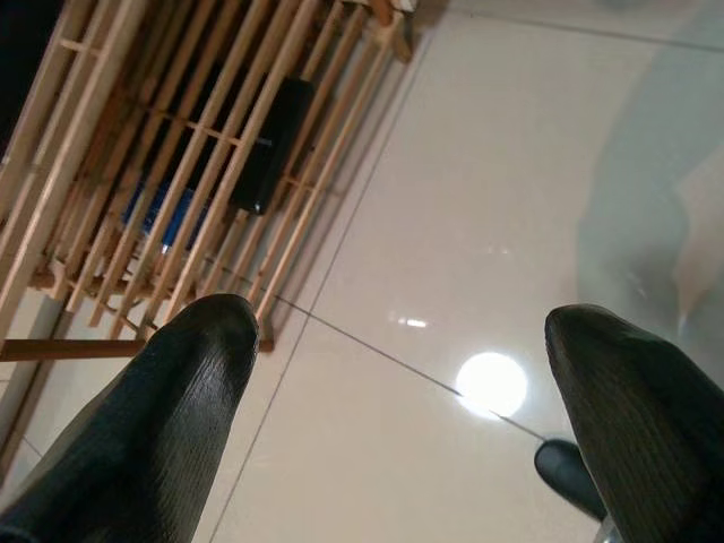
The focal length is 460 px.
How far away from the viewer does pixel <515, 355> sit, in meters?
I'd say 0.649 m.

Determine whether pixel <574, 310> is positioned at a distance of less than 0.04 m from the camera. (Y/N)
N

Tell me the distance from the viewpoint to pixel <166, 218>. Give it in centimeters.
Estimated at 58.8 cm.

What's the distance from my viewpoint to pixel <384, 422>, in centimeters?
71.7 cm, roughly.

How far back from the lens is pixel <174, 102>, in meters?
0.592 m.

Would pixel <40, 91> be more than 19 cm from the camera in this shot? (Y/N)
Y

